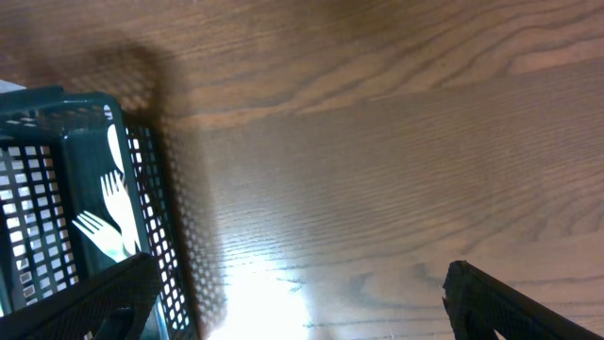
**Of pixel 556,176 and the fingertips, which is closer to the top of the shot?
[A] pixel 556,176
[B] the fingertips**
[A] pixel 556,176

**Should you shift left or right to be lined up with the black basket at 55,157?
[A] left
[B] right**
[A] left

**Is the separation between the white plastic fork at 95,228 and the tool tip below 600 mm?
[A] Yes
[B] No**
[A] Yes

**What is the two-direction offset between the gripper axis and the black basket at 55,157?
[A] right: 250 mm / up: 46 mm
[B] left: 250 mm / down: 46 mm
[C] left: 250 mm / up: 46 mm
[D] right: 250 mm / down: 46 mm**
[B] left: 250 mm / down: 46 mm

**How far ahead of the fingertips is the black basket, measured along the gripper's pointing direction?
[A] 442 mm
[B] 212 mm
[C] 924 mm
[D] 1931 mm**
[B] 212 mm

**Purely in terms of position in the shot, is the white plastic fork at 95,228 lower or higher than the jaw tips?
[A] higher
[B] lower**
[A] higher

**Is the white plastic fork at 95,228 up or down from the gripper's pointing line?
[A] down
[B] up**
[A] down

